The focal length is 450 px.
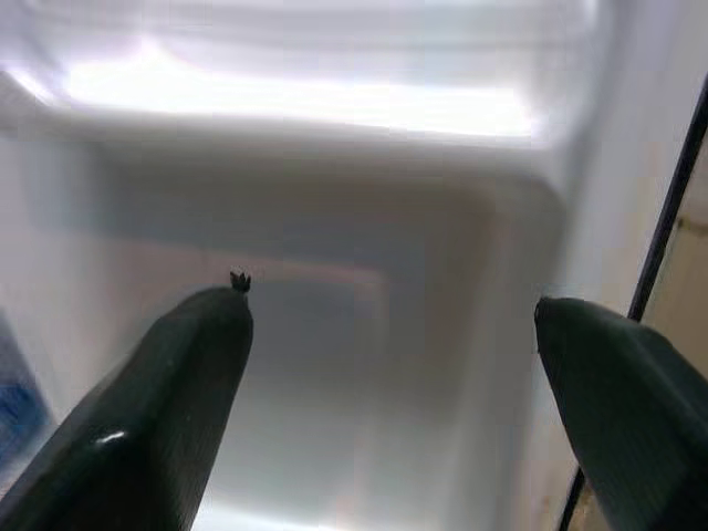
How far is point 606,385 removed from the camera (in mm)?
73

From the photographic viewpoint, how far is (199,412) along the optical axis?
0.232 feet

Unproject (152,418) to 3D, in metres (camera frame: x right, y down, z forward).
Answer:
(-0.026, 0.020, 0.058)

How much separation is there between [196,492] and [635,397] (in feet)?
0.229

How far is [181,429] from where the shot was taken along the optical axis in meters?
0.065

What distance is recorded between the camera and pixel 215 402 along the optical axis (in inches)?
3.07

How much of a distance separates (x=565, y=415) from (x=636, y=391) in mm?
25

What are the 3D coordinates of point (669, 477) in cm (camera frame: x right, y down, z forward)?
(4.2, 2.8, 6.1)

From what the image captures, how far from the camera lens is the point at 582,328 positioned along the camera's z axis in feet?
0.274

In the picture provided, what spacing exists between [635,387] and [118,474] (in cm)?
7.1

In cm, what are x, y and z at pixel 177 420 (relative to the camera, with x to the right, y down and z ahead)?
(-2.5, 2.1, 6.3)

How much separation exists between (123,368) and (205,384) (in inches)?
0.48

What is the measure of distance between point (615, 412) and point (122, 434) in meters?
0.071

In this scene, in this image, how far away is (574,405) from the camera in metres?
0.084

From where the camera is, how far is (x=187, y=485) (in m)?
0.069

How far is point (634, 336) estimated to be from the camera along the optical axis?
2.88 inches

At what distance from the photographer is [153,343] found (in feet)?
0.232
